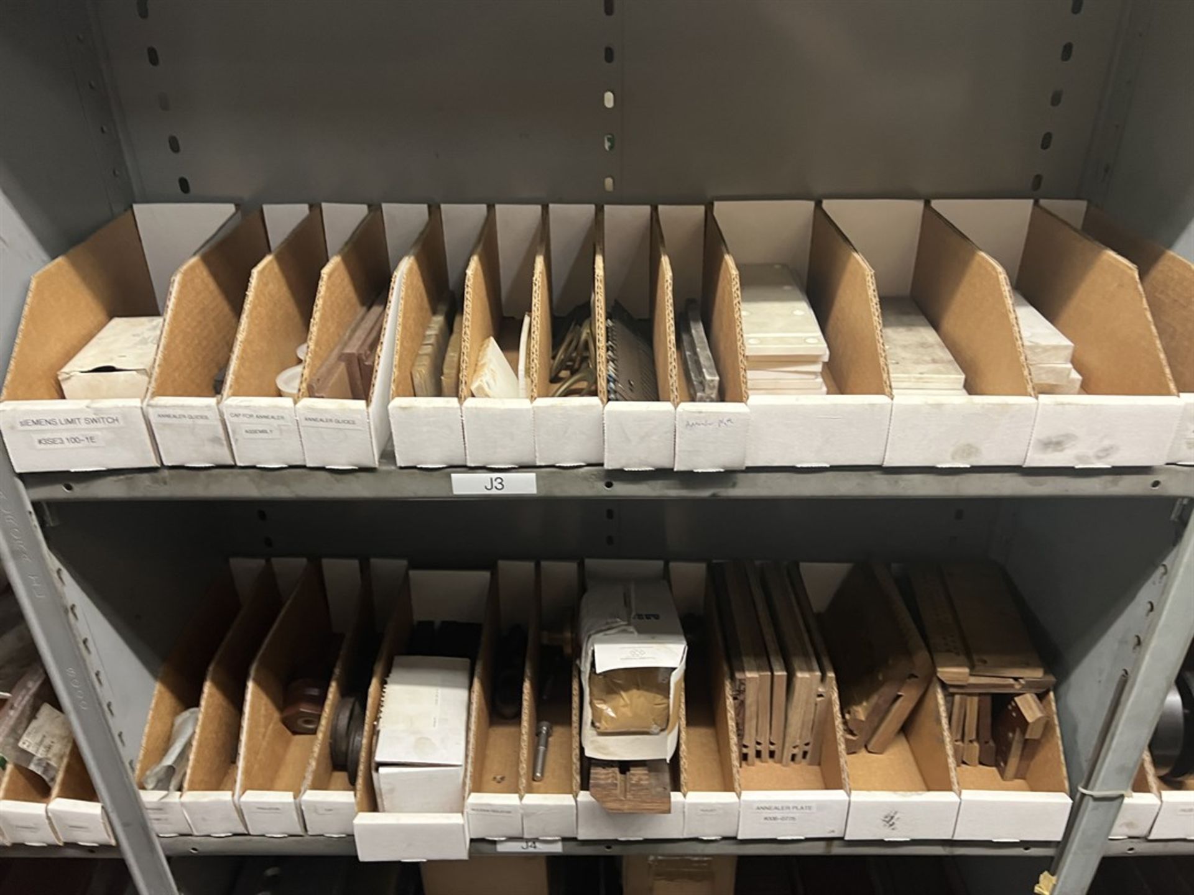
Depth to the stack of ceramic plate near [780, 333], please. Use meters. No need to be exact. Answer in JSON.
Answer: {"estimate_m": 0.98}
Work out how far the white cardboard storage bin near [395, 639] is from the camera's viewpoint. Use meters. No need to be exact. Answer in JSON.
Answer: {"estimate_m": 1.18}
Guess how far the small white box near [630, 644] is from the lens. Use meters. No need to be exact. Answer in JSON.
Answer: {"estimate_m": 1.03}
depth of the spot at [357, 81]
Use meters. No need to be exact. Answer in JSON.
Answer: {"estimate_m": 1.08}
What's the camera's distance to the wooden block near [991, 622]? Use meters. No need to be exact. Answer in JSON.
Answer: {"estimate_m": 1.18}
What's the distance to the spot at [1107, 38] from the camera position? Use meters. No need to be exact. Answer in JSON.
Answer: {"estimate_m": 1.06}
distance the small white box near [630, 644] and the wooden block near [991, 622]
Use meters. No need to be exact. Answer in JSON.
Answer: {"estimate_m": 0.40}
